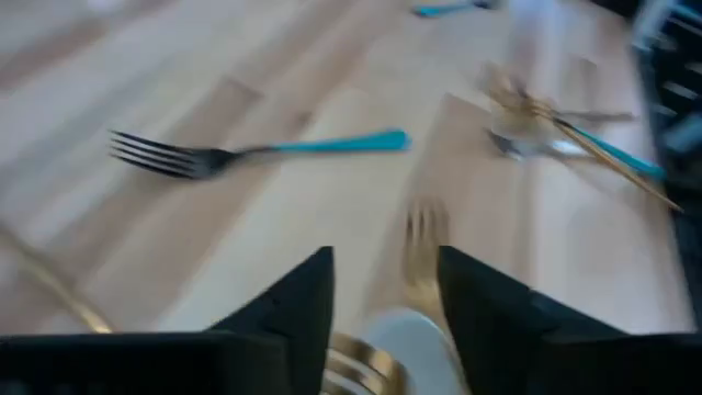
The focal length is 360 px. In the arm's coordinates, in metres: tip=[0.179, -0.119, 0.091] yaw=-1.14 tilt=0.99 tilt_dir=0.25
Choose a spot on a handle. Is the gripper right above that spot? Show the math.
Handle: at (391, 140)
Going straight down, the gripper lands at: (321, 344)
Offset right in the picture ≈ 0.048 m
Offset up in the picture ≈ 0.161 m
Picture right, in the arm's axes = (cos(yaw), sin(yaw)) = (cos(-1.14), sin(-1.14)) = (0.418, -0.909)
Picture up, in the arm's axes = (-sin(yaw), cos(yaw)) = (0.909, 0.418)
Move = offset right * picture right + offset up * picture up = 0.048 * (0.418, -0.909) + 0.161 * (0.909, 0.418) = (0.166, 0.024) m
New position = tip + move = (0.179, -0.119) + (0.166, 0.024) = (0.345, -0.095) m
Length of the move = sqrt(0.166^2 + 0.024^2) = 0.168 m
Lined up (within 0.02 m)? 0.168 >= 0.02, so no
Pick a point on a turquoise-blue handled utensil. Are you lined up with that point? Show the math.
Turquoise-blue handled utensil: at (181, 162)
Going straight down, the gripper lands at: (321, 344)
Offset right in the picture ≈ -0.099 m
Offset up in the picture ≈ 0.105 m
Picture right, in the arm's axes = (cos(yaw), sin(yaw)) = (cos(-1.14), sin(-1.14)) = (0.418, -0.909)
Picture up, in the arm's axes = (-sin(yaw), cos(yaw)) = (0.909, 0.418)
Move = offset right * picture right + offset up * picture up = -0.099 * (0.418, -0.909) + 0.105 * (0.909, 0.418) = (0.054, 0.134) m
New position = tip + move = (0.179, -0.119) + (0.054, 0.134) = (0.233, 0.015) m
Length of the move = sqrt(0.054^2 + 0.134^2) = 0.144 m
Lined up (within 0.02 m)? 0.144 >= 0.02, so no
